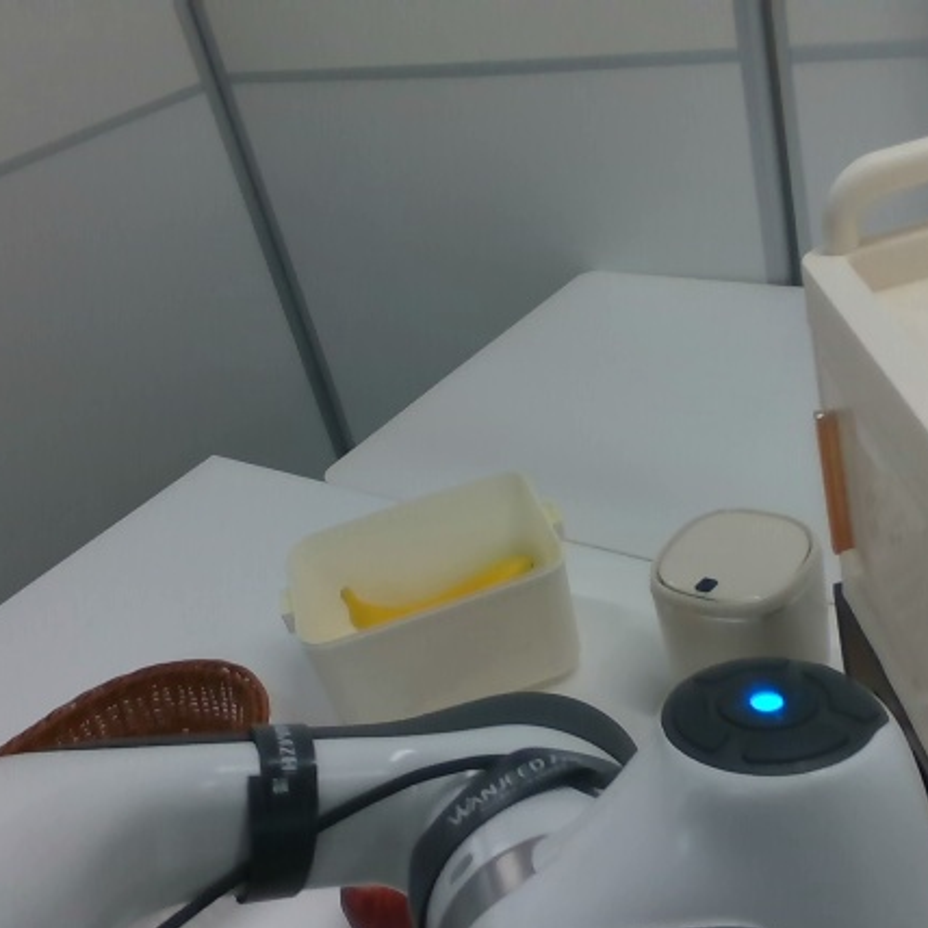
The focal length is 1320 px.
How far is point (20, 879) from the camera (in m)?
0.39
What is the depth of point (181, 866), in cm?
47.0
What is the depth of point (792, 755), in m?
0.40
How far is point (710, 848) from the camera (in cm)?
40.1
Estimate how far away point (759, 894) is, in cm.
40.3
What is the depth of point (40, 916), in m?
0.39
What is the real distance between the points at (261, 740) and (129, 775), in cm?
5.6
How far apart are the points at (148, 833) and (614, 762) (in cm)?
17.1
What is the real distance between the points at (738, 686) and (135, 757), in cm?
21.0
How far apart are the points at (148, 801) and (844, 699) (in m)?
0.24
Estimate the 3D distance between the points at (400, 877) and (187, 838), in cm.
8.7
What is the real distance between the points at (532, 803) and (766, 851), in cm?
9.5
